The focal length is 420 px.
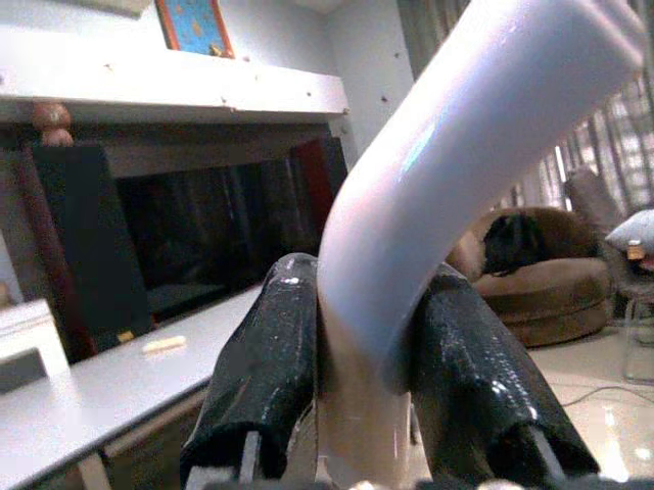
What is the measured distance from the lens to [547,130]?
0.06 m

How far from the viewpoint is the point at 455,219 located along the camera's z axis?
0.06m

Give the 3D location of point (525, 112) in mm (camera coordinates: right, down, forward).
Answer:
(29, -19, 59)

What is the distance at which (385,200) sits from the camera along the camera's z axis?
63 mm

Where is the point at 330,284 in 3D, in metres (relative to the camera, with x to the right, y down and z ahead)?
(0.001, 0.007, 0.069)

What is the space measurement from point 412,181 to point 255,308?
0.03 metres

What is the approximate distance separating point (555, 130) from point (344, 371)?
5.1 centimetres

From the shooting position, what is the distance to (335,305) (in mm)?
68

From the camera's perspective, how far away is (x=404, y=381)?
0.246ft

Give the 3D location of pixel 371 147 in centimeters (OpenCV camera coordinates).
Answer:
(0.8, -1.6, 6.9)

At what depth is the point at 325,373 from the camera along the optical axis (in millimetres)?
75

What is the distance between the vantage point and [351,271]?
0.07m

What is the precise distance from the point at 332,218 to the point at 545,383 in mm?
40

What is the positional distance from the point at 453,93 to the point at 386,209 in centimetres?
2.0

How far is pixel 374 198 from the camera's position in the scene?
2.51 inches

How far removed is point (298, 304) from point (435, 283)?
0.02m

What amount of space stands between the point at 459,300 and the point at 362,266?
17 millimetres

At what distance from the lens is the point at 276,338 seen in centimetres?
6.0
